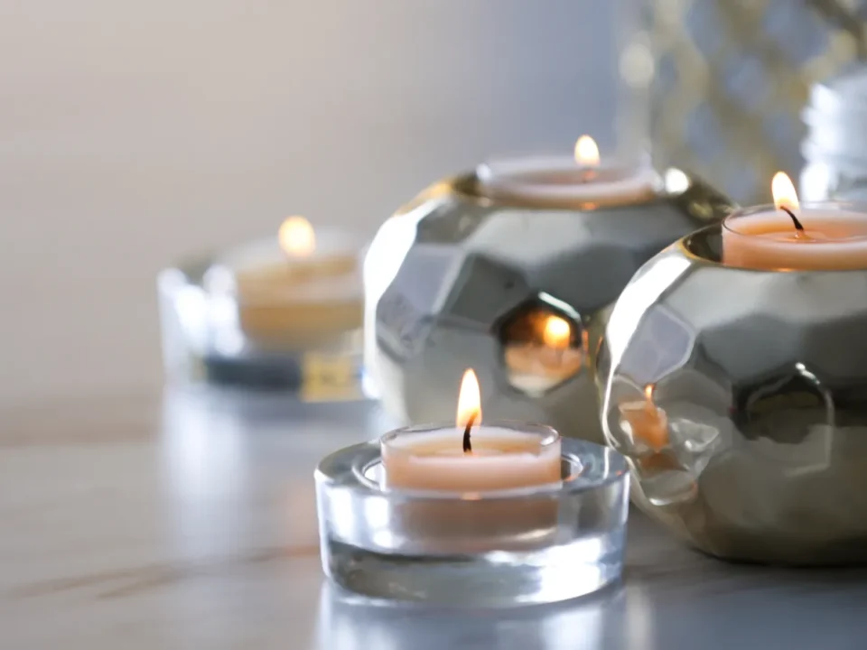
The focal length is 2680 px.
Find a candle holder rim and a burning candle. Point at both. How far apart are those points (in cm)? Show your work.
Candle holder rim: at (571, 453), depth ≈ 55.4 cm
Burning candle: at (570, 180), depth ≈ 65.0 cm
Offset in the image plane ≈ 6.2 cm
Depth offset = 65.0 − 55.4 = 9.6 cm
Total distance = √(offset in the image plane² + depth offset²) = √(6.2² + 9.6²) = 11.4 cm
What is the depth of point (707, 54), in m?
0.80
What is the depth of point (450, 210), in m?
0.62
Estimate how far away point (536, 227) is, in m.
0.60
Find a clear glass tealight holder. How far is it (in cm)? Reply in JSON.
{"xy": [471, 523], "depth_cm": 52.3}
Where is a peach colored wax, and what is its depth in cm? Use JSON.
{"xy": [813, 243], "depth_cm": 54.6}
